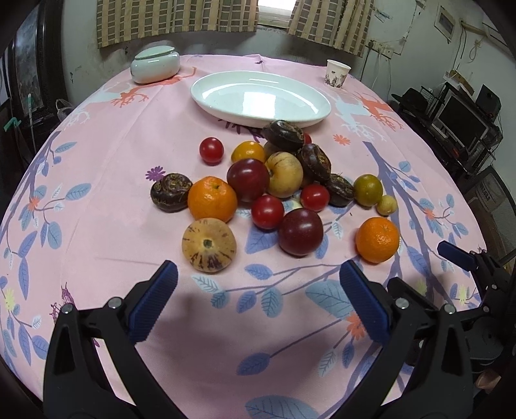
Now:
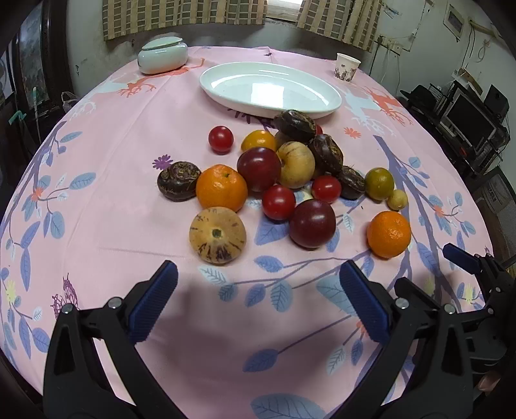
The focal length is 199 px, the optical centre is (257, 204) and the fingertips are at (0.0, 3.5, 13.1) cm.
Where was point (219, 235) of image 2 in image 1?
[210, 245]
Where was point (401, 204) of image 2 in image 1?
[390, 209]
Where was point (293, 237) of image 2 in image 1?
[282, 245]
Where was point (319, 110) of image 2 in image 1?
[308, 119]
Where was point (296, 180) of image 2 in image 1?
[284, 189]
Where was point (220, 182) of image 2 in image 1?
[210, 194]
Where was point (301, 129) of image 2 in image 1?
[289, 139]
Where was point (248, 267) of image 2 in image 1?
[239, 275]
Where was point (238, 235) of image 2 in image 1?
[228, 245]
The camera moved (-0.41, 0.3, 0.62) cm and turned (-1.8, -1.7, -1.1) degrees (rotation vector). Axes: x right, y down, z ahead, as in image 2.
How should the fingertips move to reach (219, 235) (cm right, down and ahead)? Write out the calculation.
In image 1: (210, 245)
Lens distortion: small
Corrected for the turn = (210, 245) rotated by (1.8, 1.7, 1.1) degrees = (216, 237)
Parallax in x = 216 - 219 = -3 px, too small to triangulate
Estimated depth: about 13.3 cm
Right of the camera = (x - centre x) * depth / focal length = (219 - 257) * 13.3 / 199 = -2.5 cm
Down from the camera = (y - centre y) * depth / focal length = (235 - 204) * 13.3 / 199 = 2.1 cm
From the fingertips = (right, down, depth) - fingertips = (-2.5, 2.1, 13.3) - (0.0, 3.5, 13.1) = (-2.5, -1.4, 0.2) cm
Would the fingertips close on that exact spot? maybe
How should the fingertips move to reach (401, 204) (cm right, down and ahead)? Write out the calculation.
In image 1: (390, 209)
Lens distortion: too large to triangulate
Estimated depth: about 19.5 cm
Right of the camera: about 17.4 cm
Down from the camera: about 0.0 cm
From the fingertips = (right, down, depth) - fingertips = (17.4, 0.0, 19.5) - (0.0, 3.5, 13.1) = (17.4, -3.5, 6.4) cm
Would the fingertips close on that exact spot? no
